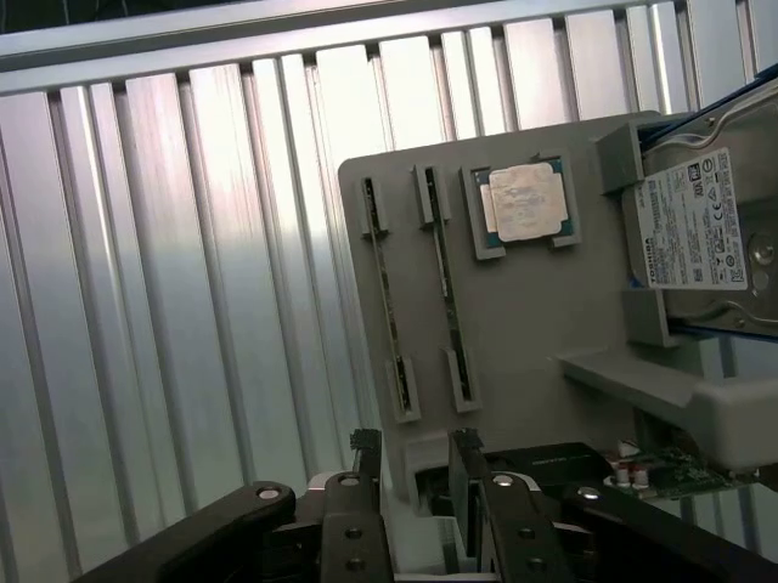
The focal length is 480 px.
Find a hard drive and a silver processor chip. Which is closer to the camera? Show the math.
Hard drive: pixel (705, 225), depth ≈ 22.0 cm
Silver processor chip: pixel (525, 201), depth ≈ 28.1 cm
Depths: 22.0 < 28.1
Closer to the camera: hard drive
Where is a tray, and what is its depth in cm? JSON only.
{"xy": [523, 328], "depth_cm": 29.5}
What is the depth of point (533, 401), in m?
0.30
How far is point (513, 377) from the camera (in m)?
0.29
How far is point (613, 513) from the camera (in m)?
0.09
